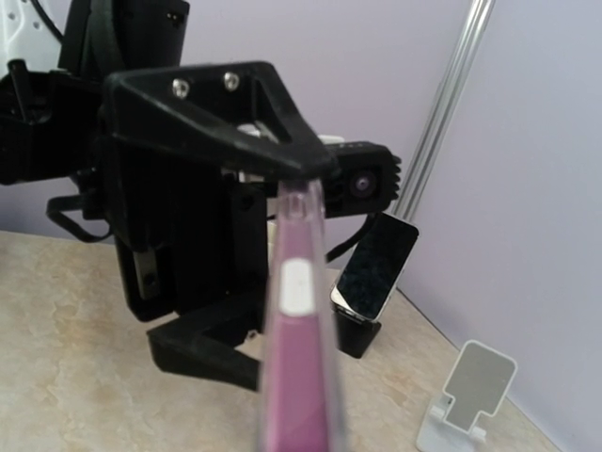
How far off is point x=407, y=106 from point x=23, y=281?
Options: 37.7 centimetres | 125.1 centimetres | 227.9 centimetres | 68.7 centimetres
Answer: 68.7 centimetres
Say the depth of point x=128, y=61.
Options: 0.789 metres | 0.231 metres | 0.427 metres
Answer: 0.231 metres
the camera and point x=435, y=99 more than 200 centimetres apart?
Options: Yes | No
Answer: No
